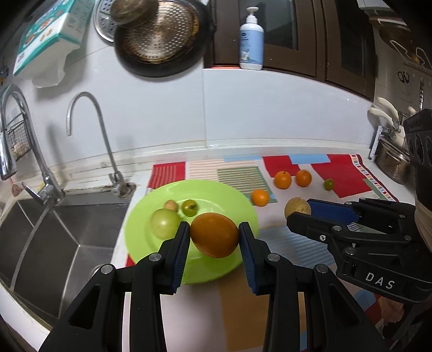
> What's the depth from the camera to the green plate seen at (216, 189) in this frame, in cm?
33.1 cm from the camera.
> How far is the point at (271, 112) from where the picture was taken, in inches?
Roughly 15.6 in.
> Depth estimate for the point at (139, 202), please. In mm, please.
296 mm or so.
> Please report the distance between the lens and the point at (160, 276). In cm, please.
Maybe 6.9 cm.
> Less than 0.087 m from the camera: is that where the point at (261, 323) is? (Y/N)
N.
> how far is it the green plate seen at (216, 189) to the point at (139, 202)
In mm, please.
Straight line: 153 mm.
